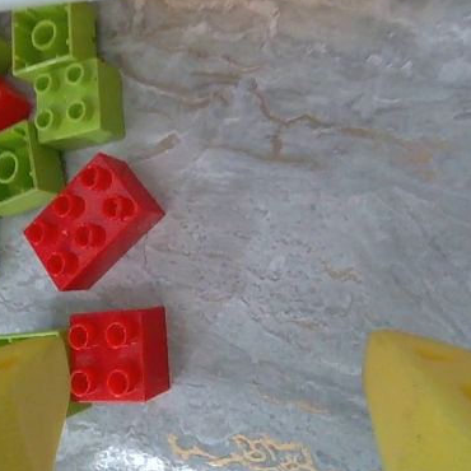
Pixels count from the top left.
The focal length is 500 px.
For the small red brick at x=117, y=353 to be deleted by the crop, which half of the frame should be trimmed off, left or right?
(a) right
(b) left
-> b
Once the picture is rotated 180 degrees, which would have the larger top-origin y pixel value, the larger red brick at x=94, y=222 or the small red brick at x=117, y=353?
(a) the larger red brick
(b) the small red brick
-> a
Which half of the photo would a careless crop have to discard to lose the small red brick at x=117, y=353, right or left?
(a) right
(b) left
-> b
